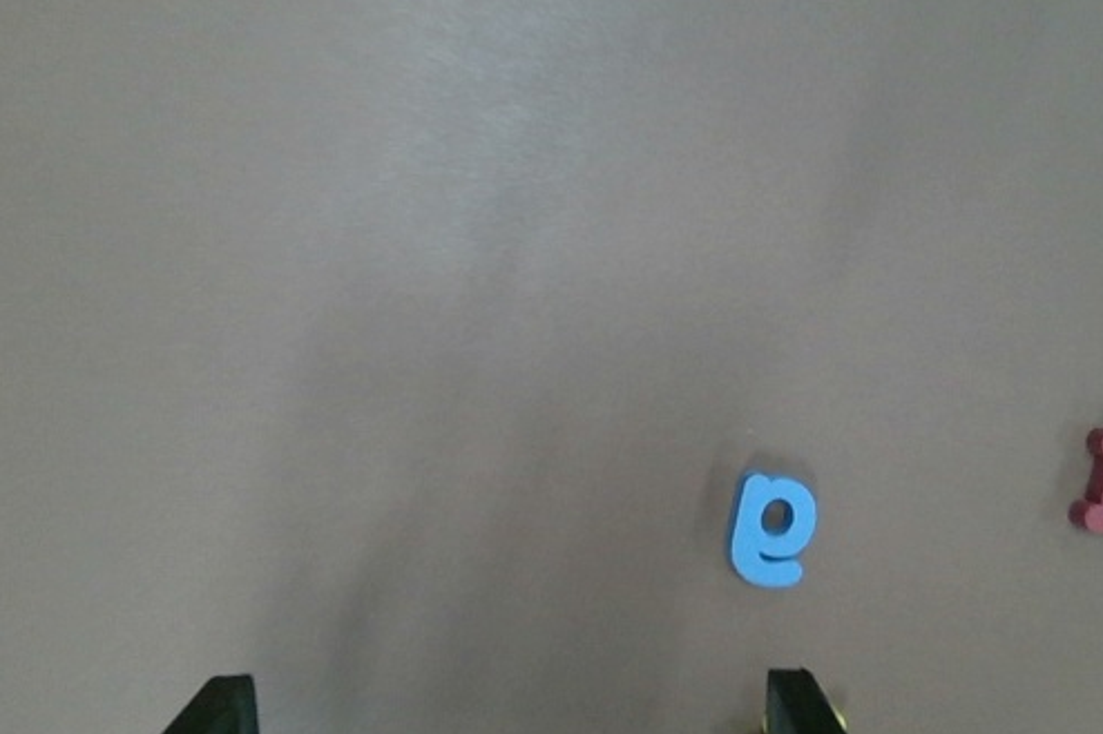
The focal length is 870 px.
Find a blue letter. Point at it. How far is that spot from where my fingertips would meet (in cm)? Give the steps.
Where the fingertips would meet: at (515, 686), depth: about 16.4 cm
Blue letter: at (762, 552), depth: about 25.5 cm
Forward = object depth - fingertip depth = 25.5 - 16.4 = 9.1 cm
Right of the fingertips: about 6.7 cm
Down from the fingertips: about -0.6 cm
Total distance = sqrt(forward^2 + right^2 + down^2) = sqrt(9.1^2 + 6.7^2 + (-0.6)^2) = 11.3 cm
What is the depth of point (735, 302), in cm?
25.3
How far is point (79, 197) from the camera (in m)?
0.235
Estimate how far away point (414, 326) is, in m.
0.246
